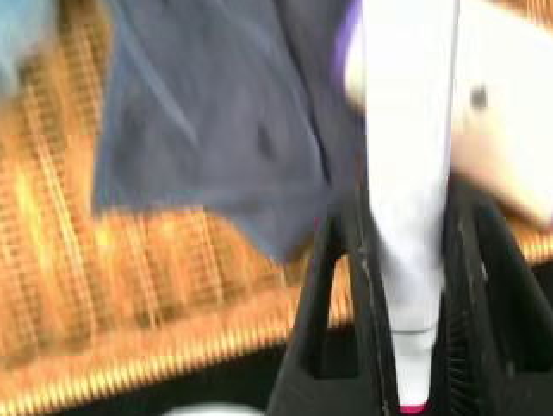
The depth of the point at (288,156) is 23.8 cm.
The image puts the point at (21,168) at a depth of 26.4 cm.
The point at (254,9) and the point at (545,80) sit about 11.3 cm from each other.
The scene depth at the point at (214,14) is 22.9 cm.
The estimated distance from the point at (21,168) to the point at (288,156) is 12.0 cm.
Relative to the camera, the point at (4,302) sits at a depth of 26.5 cm.
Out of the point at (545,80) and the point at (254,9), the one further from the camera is the point at (254,9).
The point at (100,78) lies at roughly 26.1 cm from the camera.
